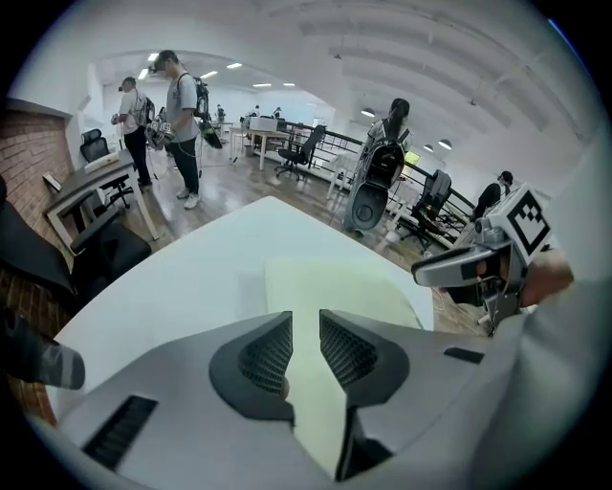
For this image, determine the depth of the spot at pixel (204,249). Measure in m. 0.264 meters
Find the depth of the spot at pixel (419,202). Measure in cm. 179.3 centimeters
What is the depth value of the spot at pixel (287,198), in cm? 209.2 centimeters
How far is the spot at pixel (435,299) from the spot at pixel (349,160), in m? 2.124 meters
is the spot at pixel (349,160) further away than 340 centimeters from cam No
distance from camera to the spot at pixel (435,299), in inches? 52.3 inches
